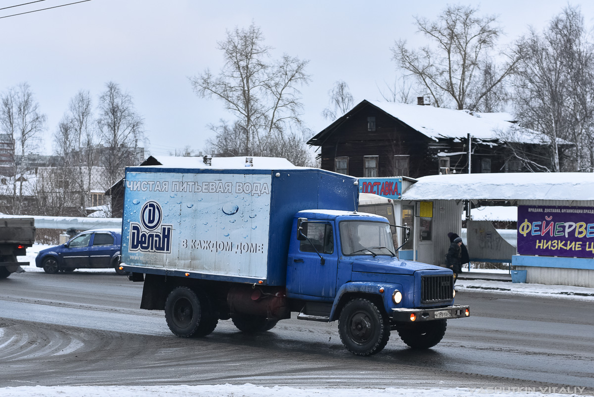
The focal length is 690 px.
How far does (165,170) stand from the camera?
1239 centimetres

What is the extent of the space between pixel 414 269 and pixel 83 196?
54915mm

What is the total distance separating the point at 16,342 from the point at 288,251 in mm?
4645

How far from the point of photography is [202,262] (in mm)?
11843

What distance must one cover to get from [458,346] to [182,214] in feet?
16.9

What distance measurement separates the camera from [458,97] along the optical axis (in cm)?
6132

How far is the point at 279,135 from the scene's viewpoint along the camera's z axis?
58.9 metres

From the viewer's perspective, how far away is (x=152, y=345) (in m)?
11.1

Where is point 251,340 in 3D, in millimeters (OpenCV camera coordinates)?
(-769, 2419, 11812)

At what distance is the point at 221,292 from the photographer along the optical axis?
12023 millimetres

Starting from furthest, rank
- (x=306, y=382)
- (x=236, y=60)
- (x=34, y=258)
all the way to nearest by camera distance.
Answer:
(x=236, y=60) → (x=34, y=258) → (x=306, y=382)

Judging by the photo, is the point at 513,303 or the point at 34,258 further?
the point at 34,258

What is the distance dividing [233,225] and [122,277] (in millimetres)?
14084

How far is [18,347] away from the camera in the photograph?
10.8 meters

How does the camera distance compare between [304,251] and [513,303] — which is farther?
[513,303]

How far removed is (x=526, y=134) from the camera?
45.9 metres

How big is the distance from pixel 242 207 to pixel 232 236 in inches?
20.5

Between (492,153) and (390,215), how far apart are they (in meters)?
27.4

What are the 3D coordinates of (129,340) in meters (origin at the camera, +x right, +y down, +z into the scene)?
(-2.78, 2.36, 11.53)

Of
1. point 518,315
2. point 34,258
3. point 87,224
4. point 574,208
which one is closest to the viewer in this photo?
point 518,315

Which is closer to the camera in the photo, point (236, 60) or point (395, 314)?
point (395, 314)

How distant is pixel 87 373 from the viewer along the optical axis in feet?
28.8

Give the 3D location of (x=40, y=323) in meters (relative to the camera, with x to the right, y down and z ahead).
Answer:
(-4.91, 2.39, 13.30)
